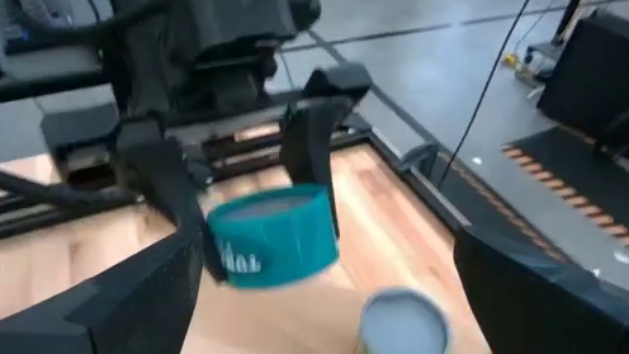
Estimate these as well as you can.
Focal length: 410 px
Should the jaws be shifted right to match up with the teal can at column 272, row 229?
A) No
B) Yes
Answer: A) No
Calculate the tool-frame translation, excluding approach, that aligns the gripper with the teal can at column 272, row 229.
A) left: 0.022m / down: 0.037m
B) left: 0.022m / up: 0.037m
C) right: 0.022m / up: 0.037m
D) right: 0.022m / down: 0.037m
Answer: A) left: 0.022m / down: 0.037m
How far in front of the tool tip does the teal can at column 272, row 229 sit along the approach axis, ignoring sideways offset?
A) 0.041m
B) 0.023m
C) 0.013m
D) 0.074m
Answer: D) 0.074m
